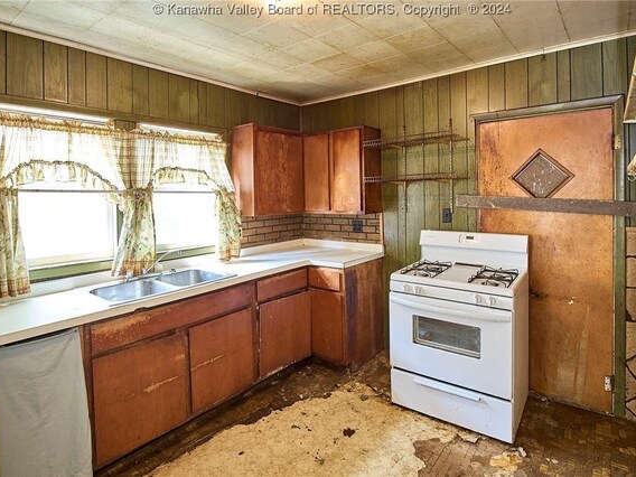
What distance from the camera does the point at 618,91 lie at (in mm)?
2370

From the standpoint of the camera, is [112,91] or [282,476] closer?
[282,476]

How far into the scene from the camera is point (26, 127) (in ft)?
7.45

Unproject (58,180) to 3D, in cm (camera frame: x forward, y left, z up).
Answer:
(241, 152, 34)

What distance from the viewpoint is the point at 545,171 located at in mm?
2661

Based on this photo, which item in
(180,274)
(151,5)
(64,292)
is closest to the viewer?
(151,5)

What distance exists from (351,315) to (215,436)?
4.22 feet

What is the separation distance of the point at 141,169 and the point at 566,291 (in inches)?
118

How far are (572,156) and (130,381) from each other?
2.99 metres

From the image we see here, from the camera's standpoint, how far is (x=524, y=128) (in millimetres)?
2737

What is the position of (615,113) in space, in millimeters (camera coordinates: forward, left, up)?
(2382, -1820, 764)

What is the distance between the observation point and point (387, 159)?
3.48 m

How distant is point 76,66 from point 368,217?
2407mm

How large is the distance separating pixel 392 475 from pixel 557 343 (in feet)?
4.89

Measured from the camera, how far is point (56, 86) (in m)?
2.40

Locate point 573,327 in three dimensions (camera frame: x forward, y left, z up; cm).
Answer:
(260, -170, -59)

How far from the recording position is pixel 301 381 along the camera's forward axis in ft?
10.0

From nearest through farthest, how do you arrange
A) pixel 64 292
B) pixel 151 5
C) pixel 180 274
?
pixel 151 5 < pixel 64 292 < pixel 180 274

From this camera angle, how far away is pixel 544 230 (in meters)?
2.69

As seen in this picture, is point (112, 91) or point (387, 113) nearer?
point (112, 91)

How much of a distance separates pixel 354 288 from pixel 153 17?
2208 mm

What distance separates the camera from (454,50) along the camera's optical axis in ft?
8.59

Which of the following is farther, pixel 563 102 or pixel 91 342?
pixel 563 102
